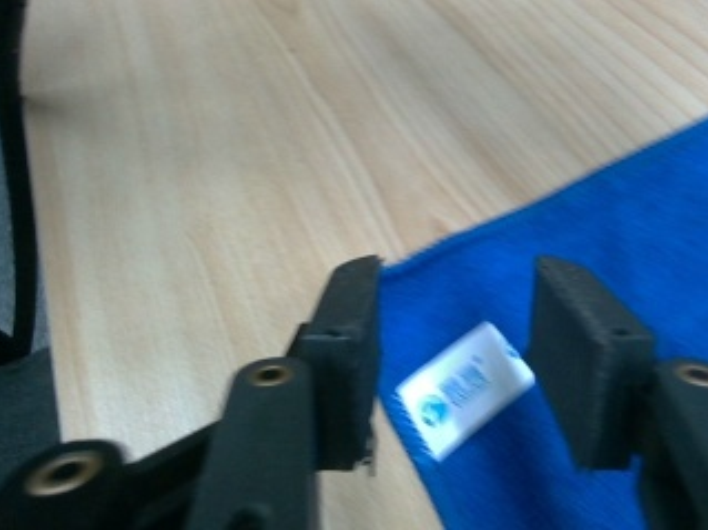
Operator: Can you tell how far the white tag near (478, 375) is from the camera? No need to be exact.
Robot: 13 centimetres
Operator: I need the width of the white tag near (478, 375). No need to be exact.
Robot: 2 centimetres
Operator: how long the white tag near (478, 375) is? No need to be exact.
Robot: 3 centimetres
